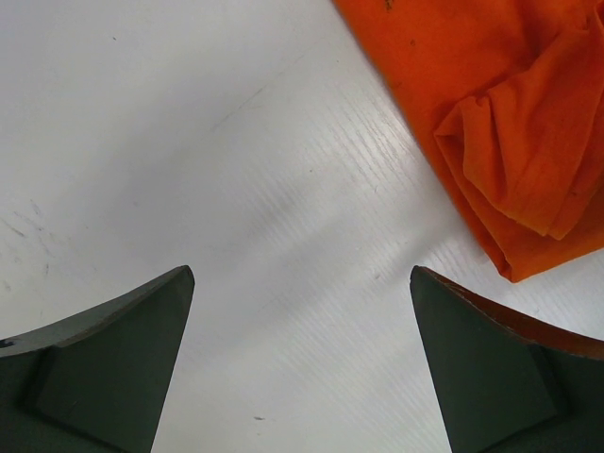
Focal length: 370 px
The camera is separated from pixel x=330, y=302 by 250 millimetres.
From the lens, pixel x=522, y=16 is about 206 millimetres away.
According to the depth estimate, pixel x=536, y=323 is 89 millimetres from the camera.
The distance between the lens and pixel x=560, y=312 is 259 millimetres.
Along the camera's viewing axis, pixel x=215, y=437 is 270 millimetres out.
